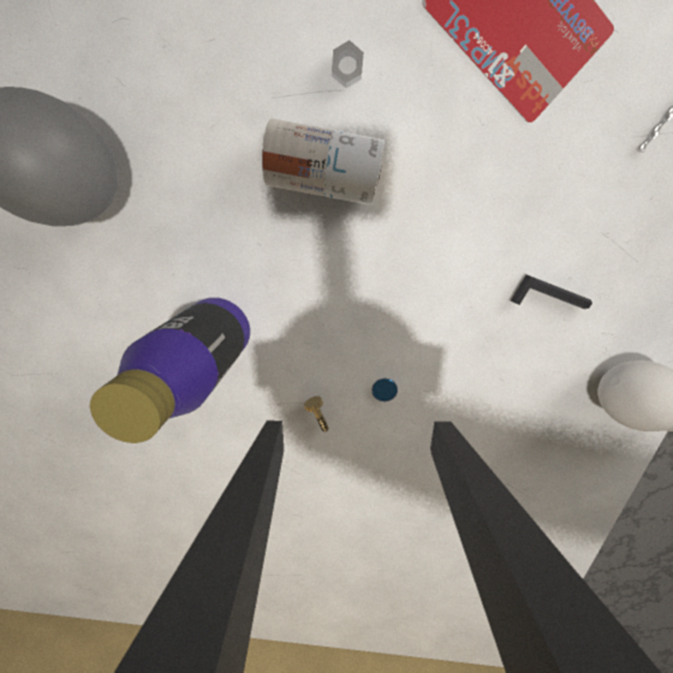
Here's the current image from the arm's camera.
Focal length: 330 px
Prompt: Do you think the spot at column 650, row 607 or the bolt at pixel column 314, row 406 is closer to the camera? Answer in a sentence.
Response: Weighing the spot at column 650, row 607 against the bolt at pixel column 314, row 406 for camera distance, the nearer is the bolt at pixel column 314, row 406.

Prompt: Estimate the true distance between the battery at pixel column 321, row 161 and the card at pixel column 525, row 43. Use cm. Answer in a sentence.
Response: The segment joining the battery at pixel column 321, row 161 and the card at pixel column 525, row 43 has a length of 12.4 cm.

Prompt: How far are the nut at pixel column 341, row 53 and the spot at column 207, row 47 from each other? Use cm. Answer in a sentence.
Response: Measured in 3D, the distance from the nut at pixel column 341, row 53 to the spot at column 207, row 47 is 7.4 cm.

Prompt: I want the one farther from the camera, the ball at pixel column 52, row 161 or the spot at column 347, row 389. Answer in a sentence.
Response: Of the ball at pixel column 52, row 161 and the spot at column 347, row 389, the more remote from the camera is the spot at column 347, row 389.

Prompt: Of the coin at pixel column 385, row 389 and the battery at pixel column 321, row 161, which lies nearer to the camera? Answer in a sentence.
Response: Of the battery at pixel column 321, row 161 and the coin at pixel column 385, row 389, the one nearer the lens is the battery.

Prompt: Out of the hex key at pixel column 549, row 291 and the card at pixel column 525, row 43, which one is the farther away? Answer in a sentence.
Response: When the hex key at pixel column 549, row 291 and the card at pixel column 525, row 43 are compared by camera distance, the farther is the hex key.

Prompt: Which one's further back, the nut at pixel column 341, row 53 or the spot at column 53, row 408? Answer in a sentence.
Response: Of the two, the nut at pixel column 341, row 53 and the spot at column 53, row 408, the farther is the spot at column 53, row 408.

Prompt: Which has the larger distance to the camera, the bottle at pixel column 171, row 370 or the spot at column 212, row 49? Answer in a sentence.
Response: When the bottle at pixel column 171, row 370 and the spot at column 212, row 49 are compared by camera distance, the farther is the spot at column 212, row 49.

